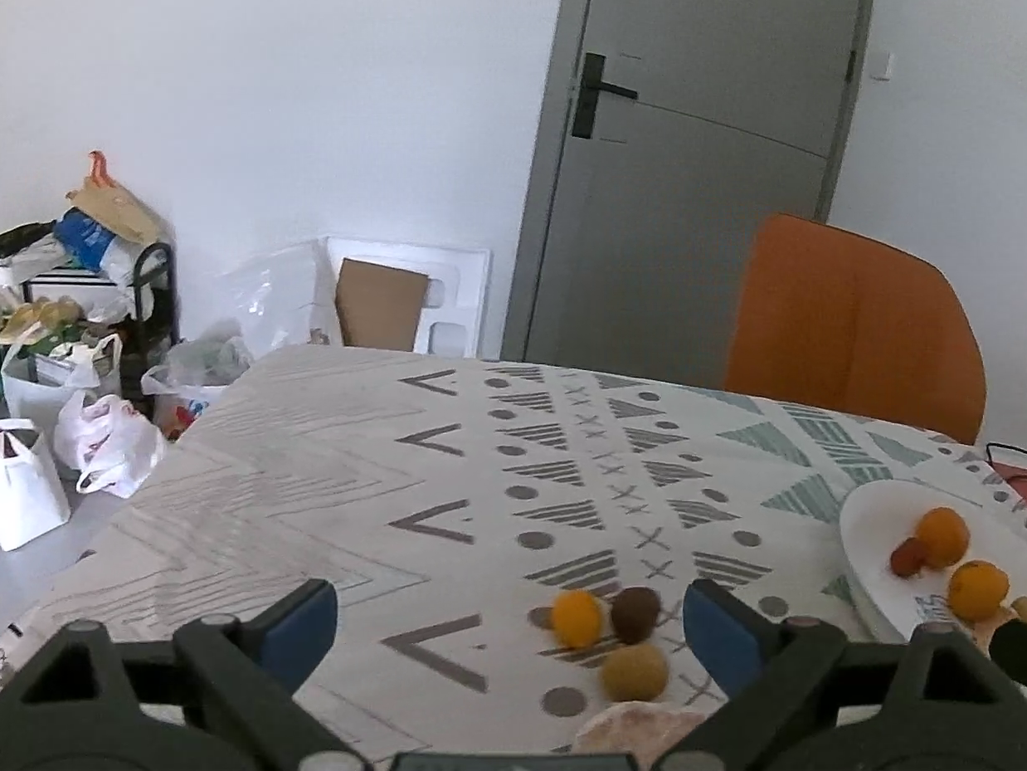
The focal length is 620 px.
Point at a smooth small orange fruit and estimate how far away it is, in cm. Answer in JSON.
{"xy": [576, 612], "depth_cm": 26.2}
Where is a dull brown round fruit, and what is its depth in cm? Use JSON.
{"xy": [636, 671], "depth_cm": 23.5}
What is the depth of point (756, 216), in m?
1.60
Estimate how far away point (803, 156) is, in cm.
151.7
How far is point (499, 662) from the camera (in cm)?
25.0
